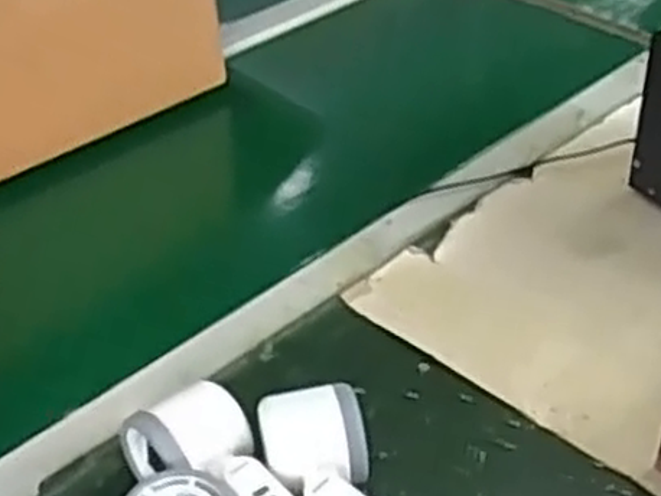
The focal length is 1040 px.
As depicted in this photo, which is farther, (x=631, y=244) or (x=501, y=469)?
(x=631, y=244)

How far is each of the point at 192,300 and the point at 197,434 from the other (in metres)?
0.442

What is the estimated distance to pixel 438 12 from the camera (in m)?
1.790

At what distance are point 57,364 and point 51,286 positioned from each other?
0.070 meters

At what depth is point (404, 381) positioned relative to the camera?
67.0cm

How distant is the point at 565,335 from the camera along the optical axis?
701 mm

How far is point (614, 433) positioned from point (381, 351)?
6.41 inches

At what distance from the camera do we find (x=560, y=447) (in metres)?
0.620

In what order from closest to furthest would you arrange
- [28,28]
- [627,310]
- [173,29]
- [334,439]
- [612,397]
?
[334,439], [612,397], [627,310], [28,28], [173,29]

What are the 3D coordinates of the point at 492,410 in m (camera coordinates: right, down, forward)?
(0.103, 0.103, 0.648)

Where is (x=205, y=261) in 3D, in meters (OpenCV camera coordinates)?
(-0.118, 0.014, 1.012)

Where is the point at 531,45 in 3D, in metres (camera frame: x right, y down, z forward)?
(0.347, -0.349, 1.782)

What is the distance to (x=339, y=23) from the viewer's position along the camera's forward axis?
1764 millimetres

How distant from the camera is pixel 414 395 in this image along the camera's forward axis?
2.168 feet

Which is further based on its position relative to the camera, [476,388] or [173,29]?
[173,29]

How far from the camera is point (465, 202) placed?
0.813 m

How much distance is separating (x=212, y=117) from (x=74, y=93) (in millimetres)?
146

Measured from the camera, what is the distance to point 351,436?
1.886ft

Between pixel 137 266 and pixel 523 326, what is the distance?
1.326 feet

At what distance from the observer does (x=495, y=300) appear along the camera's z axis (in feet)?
2.391

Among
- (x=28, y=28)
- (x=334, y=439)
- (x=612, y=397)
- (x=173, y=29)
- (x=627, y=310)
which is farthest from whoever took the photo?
(x=173, y=29)

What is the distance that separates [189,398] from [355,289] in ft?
0.604

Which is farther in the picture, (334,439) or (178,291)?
(178,291)
